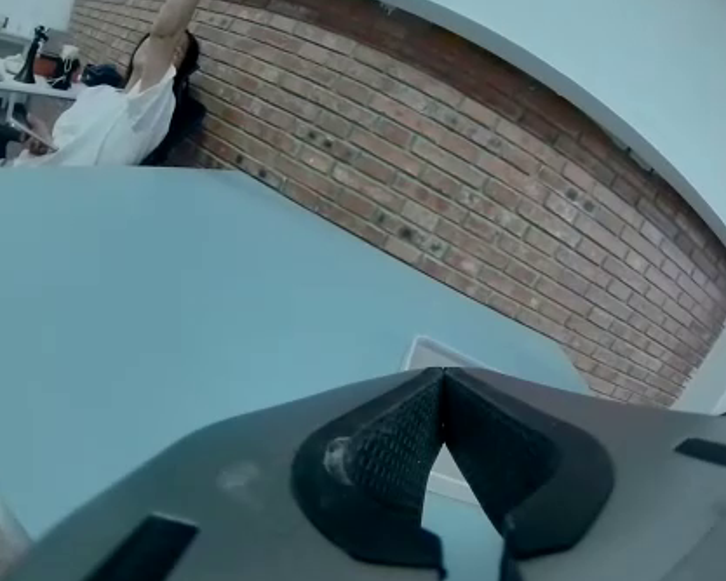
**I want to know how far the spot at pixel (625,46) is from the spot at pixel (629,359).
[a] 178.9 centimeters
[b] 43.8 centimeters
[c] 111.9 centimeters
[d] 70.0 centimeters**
c

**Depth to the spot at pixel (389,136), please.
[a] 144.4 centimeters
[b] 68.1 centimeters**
b

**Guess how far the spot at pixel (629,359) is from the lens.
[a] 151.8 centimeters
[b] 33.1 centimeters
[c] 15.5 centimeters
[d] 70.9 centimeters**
d

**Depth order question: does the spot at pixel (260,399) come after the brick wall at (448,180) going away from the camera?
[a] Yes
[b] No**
b

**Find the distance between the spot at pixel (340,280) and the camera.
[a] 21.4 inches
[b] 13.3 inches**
a

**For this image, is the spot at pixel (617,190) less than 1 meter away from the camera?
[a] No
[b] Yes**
b

